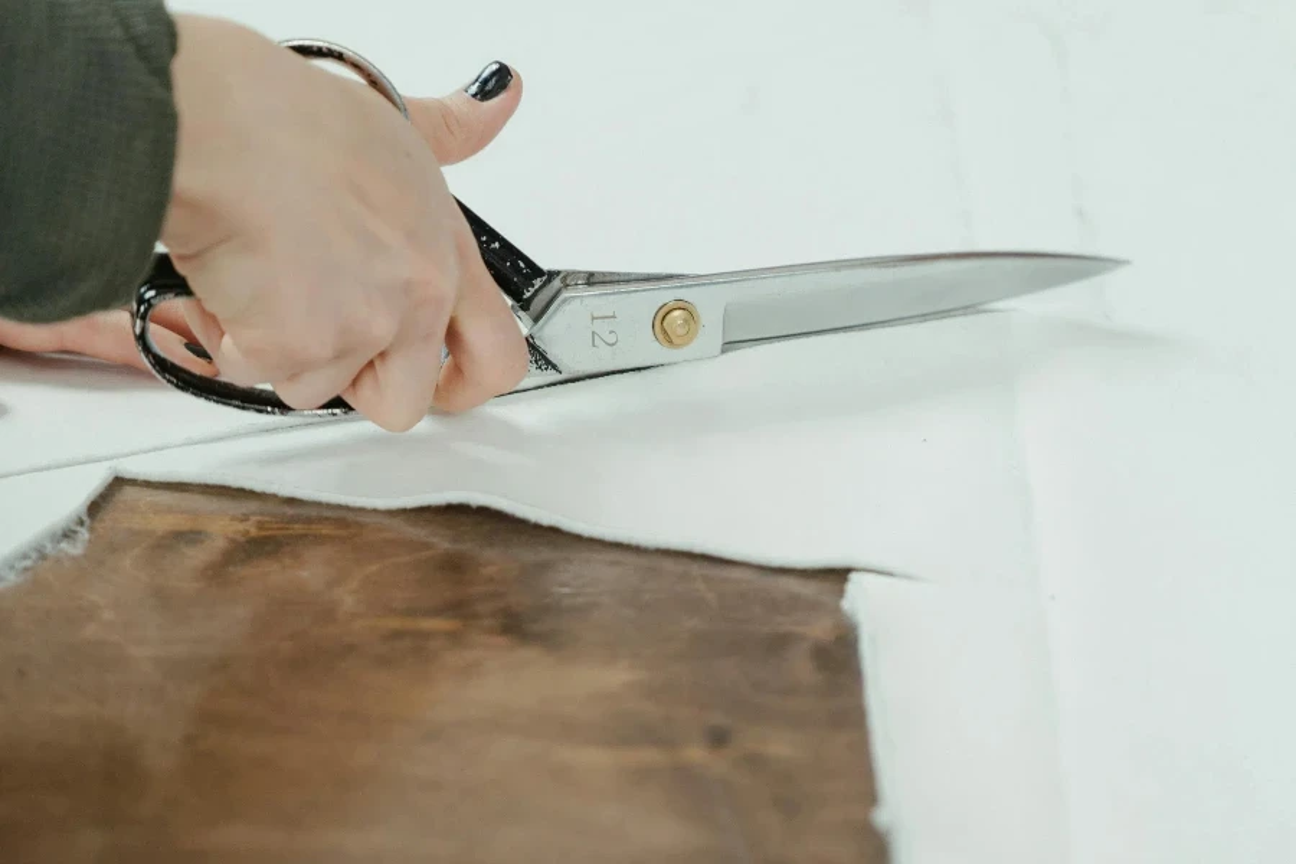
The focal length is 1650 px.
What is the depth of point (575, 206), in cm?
59.4
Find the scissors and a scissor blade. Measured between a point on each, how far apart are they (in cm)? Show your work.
Scissors: at (658, 306), depth ~ 49.8 cm
Scissor blade: at (890, 290), depth ~ 50.8 cm
Offset across the image ~ 7.1 cm
Depth offset = 50.8 - 49.8 = 1.0 cm
Straight-line distance = sqrt(offset across the image**2 + depth offset**2) = sqrt(7.1**2 + 1.0**2) = 7.2 cm
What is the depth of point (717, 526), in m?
0.477
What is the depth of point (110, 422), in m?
0.521
